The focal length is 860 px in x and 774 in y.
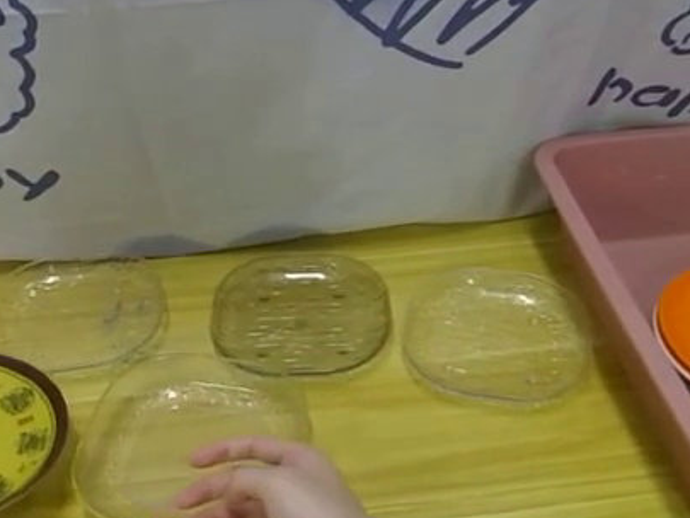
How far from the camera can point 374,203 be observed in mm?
736

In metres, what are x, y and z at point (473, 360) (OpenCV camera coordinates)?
(0.101, 0.087, 0.674)

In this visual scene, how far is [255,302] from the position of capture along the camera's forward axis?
71.6 centimetres

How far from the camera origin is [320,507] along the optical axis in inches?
17.17

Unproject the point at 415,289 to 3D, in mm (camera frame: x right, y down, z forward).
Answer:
(58, 28, 716)

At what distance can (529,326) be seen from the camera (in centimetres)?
69.5

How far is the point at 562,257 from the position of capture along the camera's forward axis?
2.482ft

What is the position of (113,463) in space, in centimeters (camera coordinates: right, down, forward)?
(-16.2, 15.8, 60.2)

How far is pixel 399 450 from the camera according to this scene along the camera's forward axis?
61.4 cm

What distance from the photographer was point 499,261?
29.47 inches

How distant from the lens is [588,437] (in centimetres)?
62.6

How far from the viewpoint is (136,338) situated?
0.69 m
